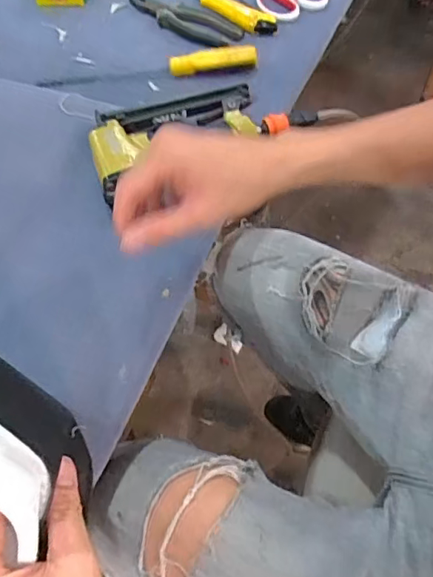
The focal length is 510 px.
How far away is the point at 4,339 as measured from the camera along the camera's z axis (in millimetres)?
452

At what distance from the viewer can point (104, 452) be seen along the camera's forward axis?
42.3 centimetres

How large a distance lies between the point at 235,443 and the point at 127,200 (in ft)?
2.732

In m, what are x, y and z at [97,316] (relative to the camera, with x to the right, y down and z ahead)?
(-0.105, 0.024, 0.461)

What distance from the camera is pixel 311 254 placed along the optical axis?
1.783ft

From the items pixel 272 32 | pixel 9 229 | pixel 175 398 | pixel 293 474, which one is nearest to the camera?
pixel 9 229

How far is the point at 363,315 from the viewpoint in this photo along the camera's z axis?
49.7 cm

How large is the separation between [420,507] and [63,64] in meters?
0.668

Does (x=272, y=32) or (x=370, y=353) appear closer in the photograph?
(x=370, y=353)

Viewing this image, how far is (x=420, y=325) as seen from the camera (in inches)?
18.82

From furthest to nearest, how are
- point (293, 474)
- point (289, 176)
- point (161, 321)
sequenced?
point (293, 474)
point (161, 321)
point (289, 176)

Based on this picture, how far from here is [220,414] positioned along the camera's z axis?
1.263 meters

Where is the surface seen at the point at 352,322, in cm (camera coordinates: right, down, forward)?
(13.4, 3.2, 49.9)

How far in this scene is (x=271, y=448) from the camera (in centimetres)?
111.5

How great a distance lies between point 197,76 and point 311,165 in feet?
1.161

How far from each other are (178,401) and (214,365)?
11.8cm

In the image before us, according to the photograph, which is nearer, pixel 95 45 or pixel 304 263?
pixel 304 263

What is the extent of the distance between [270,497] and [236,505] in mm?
35

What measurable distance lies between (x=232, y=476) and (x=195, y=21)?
23.20 inches

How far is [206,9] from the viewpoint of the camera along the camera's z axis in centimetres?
72.0

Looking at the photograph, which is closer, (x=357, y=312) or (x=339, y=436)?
(x=357, y=312)

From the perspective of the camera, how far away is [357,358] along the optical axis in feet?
1.618

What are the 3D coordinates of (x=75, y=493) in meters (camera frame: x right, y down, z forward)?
(-0.088, 0.127, 0.333)
